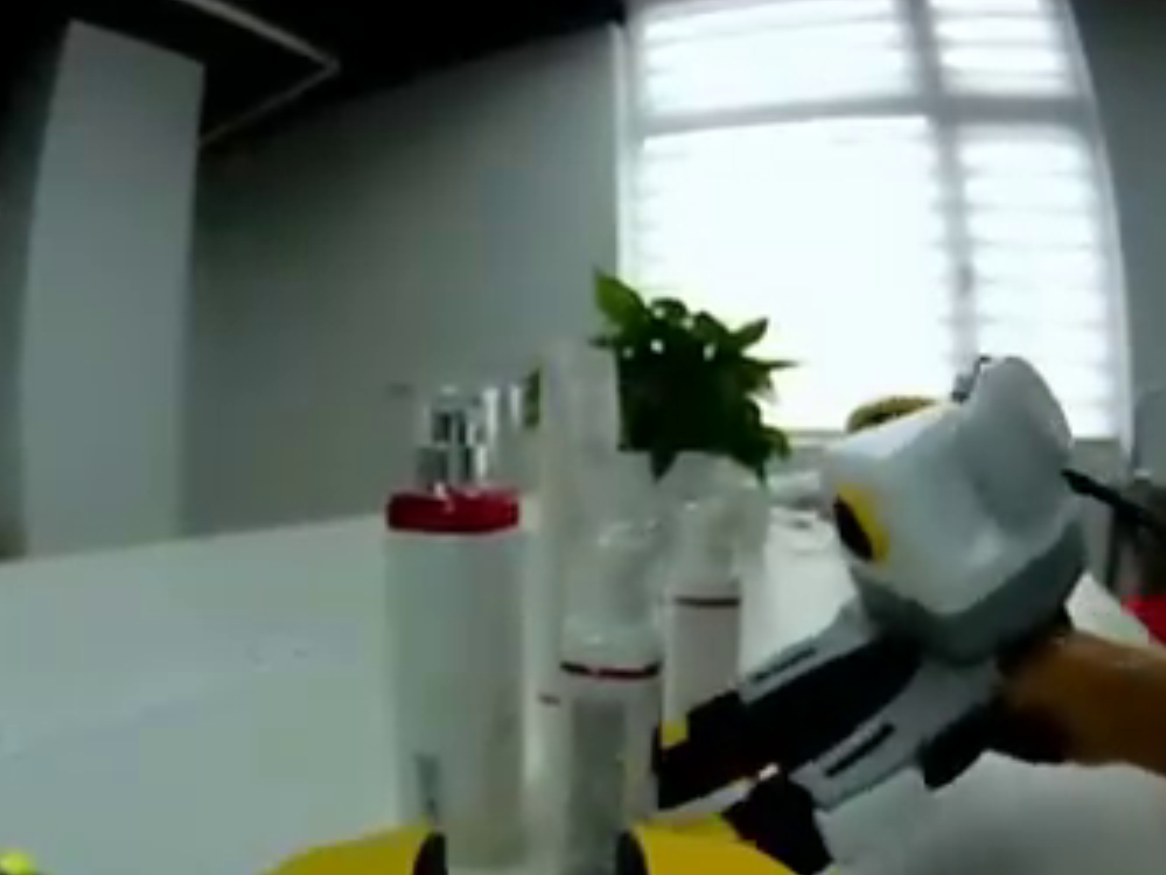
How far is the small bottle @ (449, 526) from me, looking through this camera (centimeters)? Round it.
23 centimeters
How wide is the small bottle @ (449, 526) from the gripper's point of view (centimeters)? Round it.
4 centimeters
